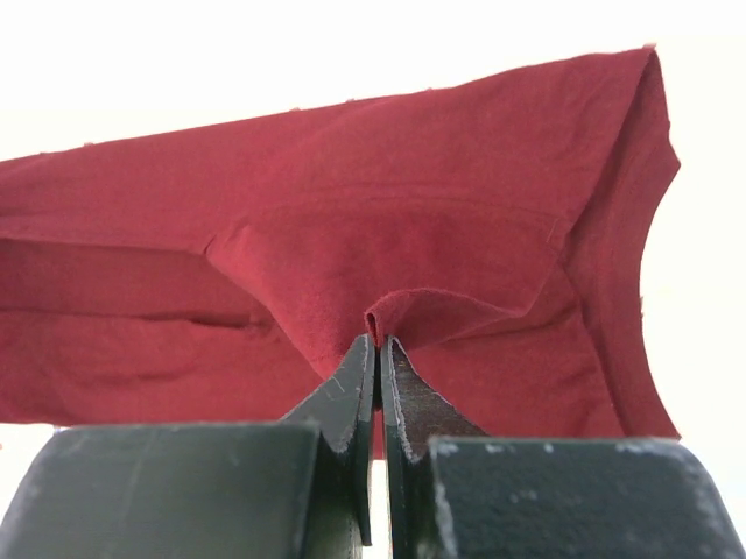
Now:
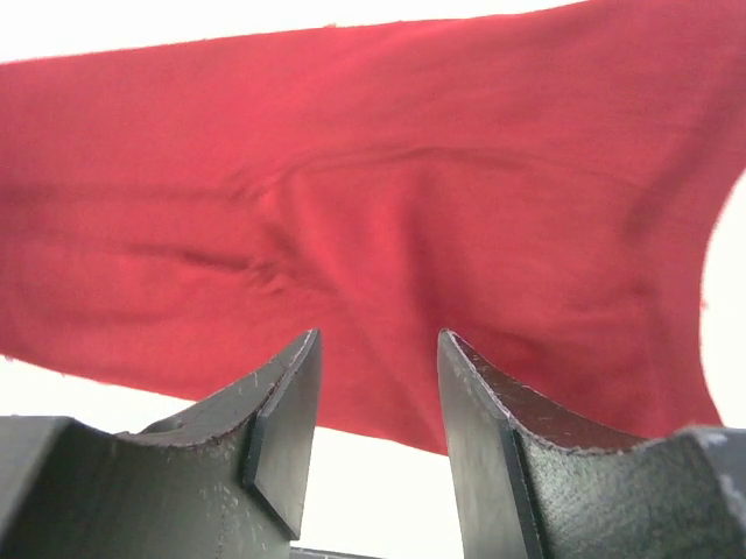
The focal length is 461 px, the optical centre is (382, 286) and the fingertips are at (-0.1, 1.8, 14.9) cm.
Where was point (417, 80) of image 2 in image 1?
[366, 147]
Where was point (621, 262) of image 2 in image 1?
[558, 284]
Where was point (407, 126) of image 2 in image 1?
[352, 183]
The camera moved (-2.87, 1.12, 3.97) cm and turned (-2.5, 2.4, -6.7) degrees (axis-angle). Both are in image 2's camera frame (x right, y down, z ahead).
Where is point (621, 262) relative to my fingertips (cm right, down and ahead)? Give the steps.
In image 1: (558, 284)
Lens distortion: small
Corrected for the turn = (558, 284) rotated by (2.5, -2.4, 6.7) degrees = (536, 283)
Disparity in x = 536 - 621 = -85 px
Pixels from centre = 536 - 382 = 154 px
Depth = (focal length × move right - pixels from centre × move ahead) / disparity = (461 × (-2.87) - 154 × 3.97) / (-85) = (-1323.07 - 611.38) / (-85) = -1934.45 / (-85) = 22.8 cm
Right of the camera = (x - centre x) × depth / focal length = (621 - 382) × 22.8 / 461 = 11.8 cm
Down from the camera = (y - centre y) × depth / focal length = (262 - 286) × 22.8 / 461 = -1.2 cm
Offset = (right, down, depth) - fingertips = (11.8, -1.2, 22.8) - (-0.1, 1.8, 14.9) = (11.9, -3.0, 7.9) cm
Would closing now pinch that exact spot? no
